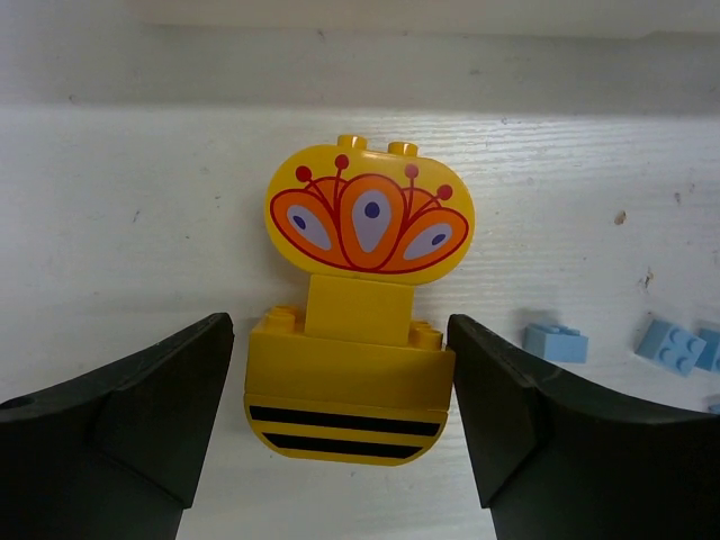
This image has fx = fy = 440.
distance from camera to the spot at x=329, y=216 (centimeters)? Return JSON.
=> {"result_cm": 12.6}
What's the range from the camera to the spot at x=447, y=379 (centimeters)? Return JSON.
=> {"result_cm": 13.1}
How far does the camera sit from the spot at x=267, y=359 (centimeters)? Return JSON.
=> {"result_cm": 12.8}
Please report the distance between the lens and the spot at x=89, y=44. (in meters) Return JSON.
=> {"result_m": 0.148}
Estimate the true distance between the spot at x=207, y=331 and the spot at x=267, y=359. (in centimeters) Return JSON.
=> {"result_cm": 1.9}
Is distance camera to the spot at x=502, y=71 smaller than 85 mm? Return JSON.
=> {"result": false}
